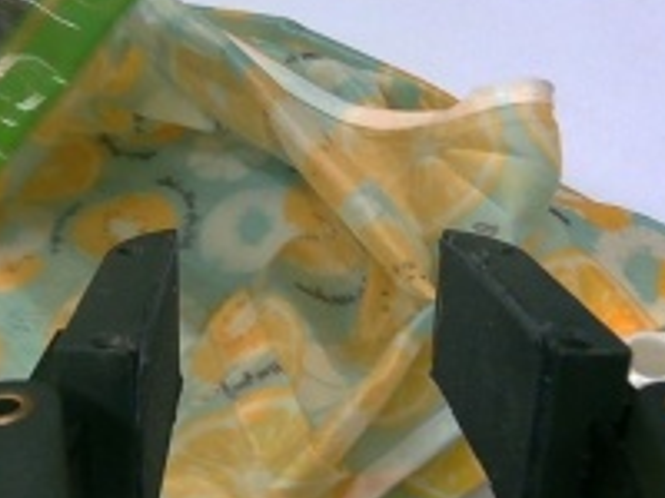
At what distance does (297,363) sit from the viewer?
191 mm

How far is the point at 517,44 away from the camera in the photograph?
1.171 feet

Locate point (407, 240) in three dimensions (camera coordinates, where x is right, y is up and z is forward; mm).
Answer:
(18, 2, 186)

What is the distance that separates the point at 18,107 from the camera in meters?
0.137

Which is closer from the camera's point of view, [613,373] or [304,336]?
[613,373]

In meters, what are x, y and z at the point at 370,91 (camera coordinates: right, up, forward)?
(0.012, 0.054, 0.248)

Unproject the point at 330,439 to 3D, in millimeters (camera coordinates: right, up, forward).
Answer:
(-1, -43, 165)

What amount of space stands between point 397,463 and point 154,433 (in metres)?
0.121

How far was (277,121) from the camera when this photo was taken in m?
0.192

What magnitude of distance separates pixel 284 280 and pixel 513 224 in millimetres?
70

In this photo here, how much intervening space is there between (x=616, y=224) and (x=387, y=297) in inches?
3.46

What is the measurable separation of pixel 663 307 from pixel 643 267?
1.4 cm

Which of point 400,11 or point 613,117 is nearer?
point 613,117

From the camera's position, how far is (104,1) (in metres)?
0.135

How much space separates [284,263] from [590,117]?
0.534 feet

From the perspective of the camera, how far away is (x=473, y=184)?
198mm

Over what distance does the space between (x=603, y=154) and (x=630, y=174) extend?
0.046 ft

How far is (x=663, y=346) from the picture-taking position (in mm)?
201

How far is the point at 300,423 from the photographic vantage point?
0.173 m

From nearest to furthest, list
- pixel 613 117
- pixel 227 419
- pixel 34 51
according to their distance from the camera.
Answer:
pixel 34 51 < pixel 227 419 < pixel 613 117

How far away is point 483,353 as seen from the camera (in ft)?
0.289

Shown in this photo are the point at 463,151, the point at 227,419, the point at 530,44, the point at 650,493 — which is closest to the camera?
the point at 650,493

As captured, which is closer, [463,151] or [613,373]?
[613,373]
